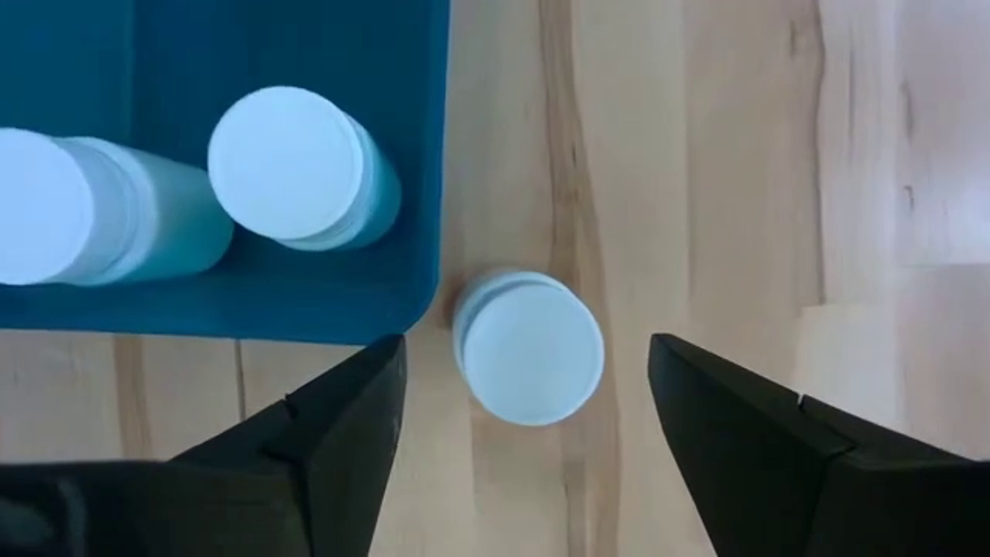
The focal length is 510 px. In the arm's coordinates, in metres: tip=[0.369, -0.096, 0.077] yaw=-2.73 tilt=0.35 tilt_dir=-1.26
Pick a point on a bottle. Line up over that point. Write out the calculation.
Bottle: at (115, 217)
Spot straight below the gripper: (531, 348)
Gap right in the image ≈ -0.102 m
Gap up in the image ≈ 0.033 m
Image right, in the arm's axes = (cos(yaw), sin(yaw)) = (cos(-2.73), sin(-2.73)) = (-0.916, -0.400)
Image up, in the arm's axes = (-sin(yaw), cos(yaw)) = (0.400, -0.916)
Move = gap right · image right + gap up · image up = -0.102 · (-0.916, -0.400) + 0.033 · (0.400, -0.916) = (0.107, 0.011) m
New position = tip + move = (0.369, -0.096) + (0.107, 0.011) = (0.476, -0.085) m
Length of the move = √(0.107² + 0.011²) = 0.108 m
Already lined up (within 0.02 m)? 0.108 ≥ 0.02, so no
